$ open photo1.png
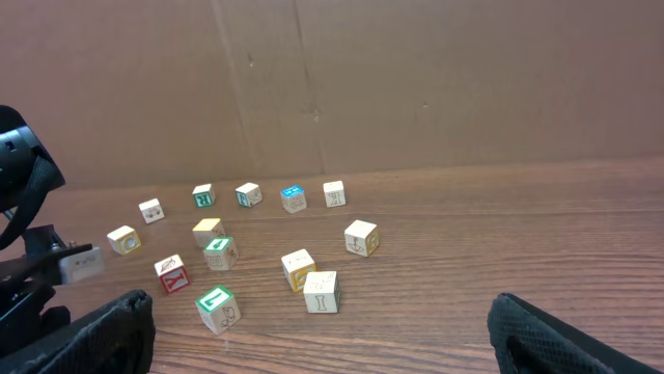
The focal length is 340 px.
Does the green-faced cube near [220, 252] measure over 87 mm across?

no

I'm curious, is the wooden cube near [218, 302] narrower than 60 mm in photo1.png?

yes

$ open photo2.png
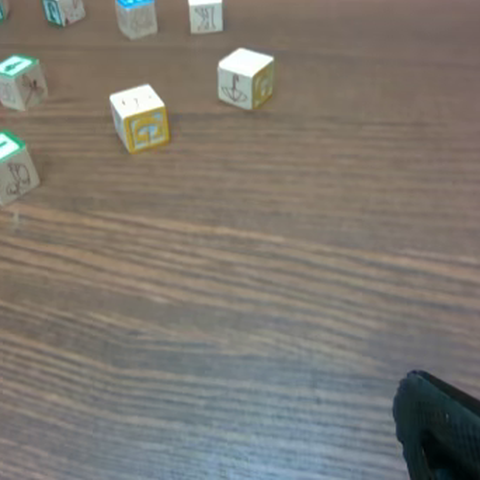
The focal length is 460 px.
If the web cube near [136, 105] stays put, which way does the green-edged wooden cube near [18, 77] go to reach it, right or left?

right

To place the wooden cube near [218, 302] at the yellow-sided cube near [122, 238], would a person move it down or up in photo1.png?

up

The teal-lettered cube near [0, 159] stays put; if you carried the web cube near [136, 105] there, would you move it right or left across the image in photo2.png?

left

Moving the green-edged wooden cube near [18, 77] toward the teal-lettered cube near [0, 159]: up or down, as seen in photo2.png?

down

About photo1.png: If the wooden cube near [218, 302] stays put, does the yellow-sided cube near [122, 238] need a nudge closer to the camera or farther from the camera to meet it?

closer

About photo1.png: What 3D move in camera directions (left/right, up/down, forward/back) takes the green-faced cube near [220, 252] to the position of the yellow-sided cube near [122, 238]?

left by 169 mm, up by 6 mm, forward by 76 mm

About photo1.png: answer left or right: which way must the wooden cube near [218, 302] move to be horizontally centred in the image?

right

